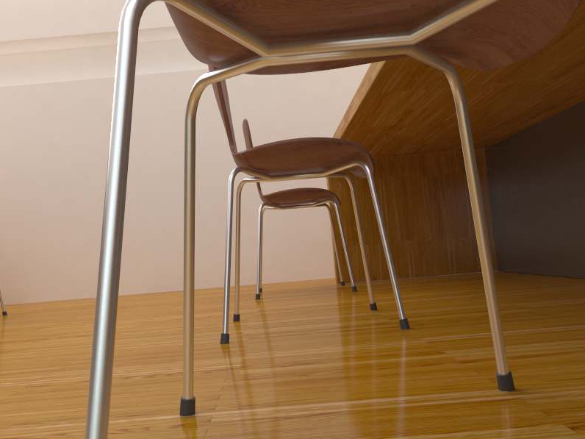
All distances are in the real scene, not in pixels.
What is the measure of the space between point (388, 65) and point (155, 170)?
2.33 metres

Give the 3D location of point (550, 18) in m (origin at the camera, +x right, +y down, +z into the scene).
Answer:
(0.20, -0.16, 0.52)

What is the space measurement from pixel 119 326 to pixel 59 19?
2404 mm

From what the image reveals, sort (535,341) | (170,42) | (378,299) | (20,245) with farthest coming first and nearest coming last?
(170,42)
(20,245)
(378,299)
(535,341)

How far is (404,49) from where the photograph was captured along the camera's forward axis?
0.57 m

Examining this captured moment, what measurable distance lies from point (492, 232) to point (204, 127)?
1601 mm

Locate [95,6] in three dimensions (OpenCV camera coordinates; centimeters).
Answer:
(-111, -120, 358)

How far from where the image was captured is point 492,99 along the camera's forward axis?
6.28 ft

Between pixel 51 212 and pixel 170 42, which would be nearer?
pixel 51 212

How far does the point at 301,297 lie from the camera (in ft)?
7.71

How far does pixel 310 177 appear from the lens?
154 cm

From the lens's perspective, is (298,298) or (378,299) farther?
(298,298)

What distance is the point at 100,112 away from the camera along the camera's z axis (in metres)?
3.56

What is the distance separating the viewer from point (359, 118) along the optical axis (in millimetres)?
2009

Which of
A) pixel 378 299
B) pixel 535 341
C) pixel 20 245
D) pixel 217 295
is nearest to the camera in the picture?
pixel 535 341

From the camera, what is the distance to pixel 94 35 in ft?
11.9

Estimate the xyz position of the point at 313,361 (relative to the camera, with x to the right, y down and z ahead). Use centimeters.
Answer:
(3, 22, 102)

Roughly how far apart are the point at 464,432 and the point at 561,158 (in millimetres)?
1860

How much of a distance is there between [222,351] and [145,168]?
2.51m

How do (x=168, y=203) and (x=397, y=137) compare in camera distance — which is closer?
(x=397, y=137)

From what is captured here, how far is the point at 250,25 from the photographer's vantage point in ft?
1.68

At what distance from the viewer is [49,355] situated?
1.32m

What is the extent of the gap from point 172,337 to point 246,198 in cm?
213
